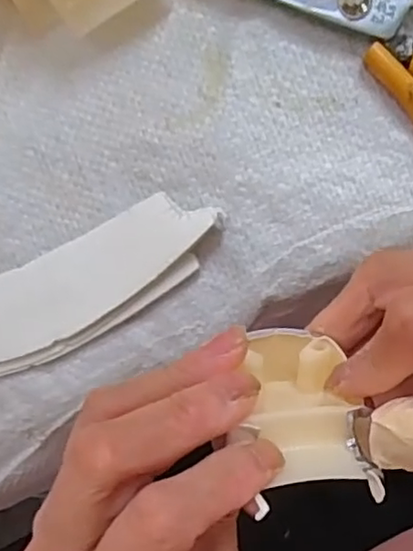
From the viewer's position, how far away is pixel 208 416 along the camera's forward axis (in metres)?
0.17

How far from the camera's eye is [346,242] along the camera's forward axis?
253 millimetres

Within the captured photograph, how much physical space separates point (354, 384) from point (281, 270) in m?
0.09

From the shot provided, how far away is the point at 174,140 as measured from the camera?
26.8cm

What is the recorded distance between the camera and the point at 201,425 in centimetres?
16.5

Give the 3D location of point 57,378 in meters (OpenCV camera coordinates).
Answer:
(-0.062, 0.046, 0.274)

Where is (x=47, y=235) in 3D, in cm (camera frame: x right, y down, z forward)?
(-6.4, -1.4, 27.8)

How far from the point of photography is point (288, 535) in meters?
0.35

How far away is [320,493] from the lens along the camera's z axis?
1.166ft

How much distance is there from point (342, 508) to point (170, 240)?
204mm

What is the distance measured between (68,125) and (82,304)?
0.247ft

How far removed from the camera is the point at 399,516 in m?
0.34

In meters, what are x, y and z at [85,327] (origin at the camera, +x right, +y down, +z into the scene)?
(-0.048, 0.023, 0.263)

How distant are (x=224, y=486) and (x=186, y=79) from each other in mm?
177

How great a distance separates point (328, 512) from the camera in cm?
35.2

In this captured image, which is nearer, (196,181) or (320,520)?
(196,181)

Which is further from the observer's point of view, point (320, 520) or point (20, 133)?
point (320, 520)

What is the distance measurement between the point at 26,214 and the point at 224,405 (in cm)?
14.8

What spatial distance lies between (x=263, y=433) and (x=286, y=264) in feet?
0.32

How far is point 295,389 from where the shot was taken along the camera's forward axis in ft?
0.69
